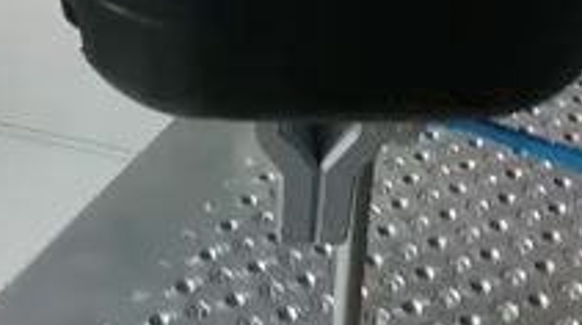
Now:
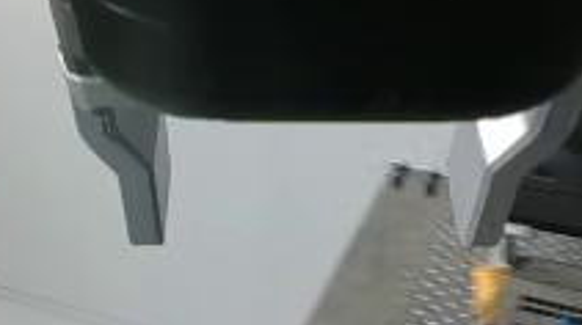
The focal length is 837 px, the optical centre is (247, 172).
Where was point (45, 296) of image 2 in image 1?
[76, 137]
